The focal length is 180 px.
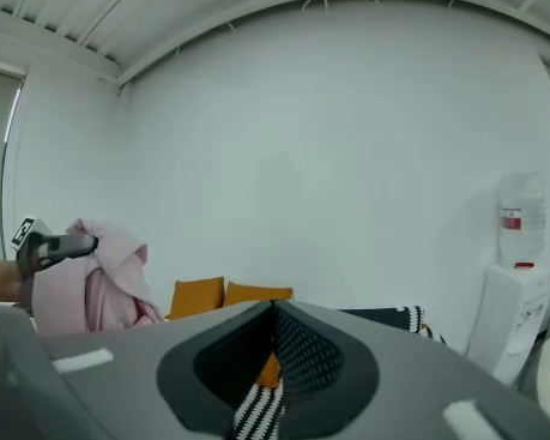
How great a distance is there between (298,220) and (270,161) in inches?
15.82

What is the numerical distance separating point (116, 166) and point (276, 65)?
193.8 centimetres

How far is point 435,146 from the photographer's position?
2.531 feet

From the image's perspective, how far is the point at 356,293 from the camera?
37.92 inches

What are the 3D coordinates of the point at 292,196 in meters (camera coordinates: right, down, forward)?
(0.106, -0.141, 1.052)

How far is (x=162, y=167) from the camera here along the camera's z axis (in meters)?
1.385

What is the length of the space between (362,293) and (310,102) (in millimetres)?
1175

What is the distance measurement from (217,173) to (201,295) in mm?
849

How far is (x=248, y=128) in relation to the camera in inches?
43.87

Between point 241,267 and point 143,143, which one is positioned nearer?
point 241,267

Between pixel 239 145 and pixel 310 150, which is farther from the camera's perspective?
pixel 239 145

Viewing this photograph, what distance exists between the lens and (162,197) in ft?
4.583

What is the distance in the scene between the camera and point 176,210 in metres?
1.348

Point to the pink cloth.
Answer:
[106,277]

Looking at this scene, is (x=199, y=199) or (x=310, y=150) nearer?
(x=310, y=150)

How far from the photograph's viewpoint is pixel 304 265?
1053 mm

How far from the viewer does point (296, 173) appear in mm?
1037

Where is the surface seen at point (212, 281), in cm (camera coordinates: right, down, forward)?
(-43.4, 42.7, 119.3)
